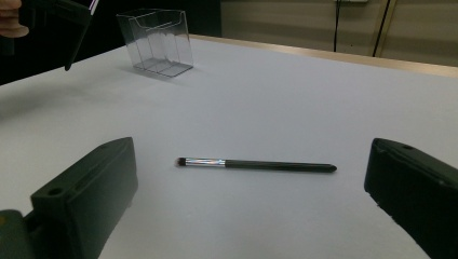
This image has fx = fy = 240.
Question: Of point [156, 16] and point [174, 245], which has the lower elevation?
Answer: Point [174, 245].

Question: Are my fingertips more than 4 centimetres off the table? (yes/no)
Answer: Yes.

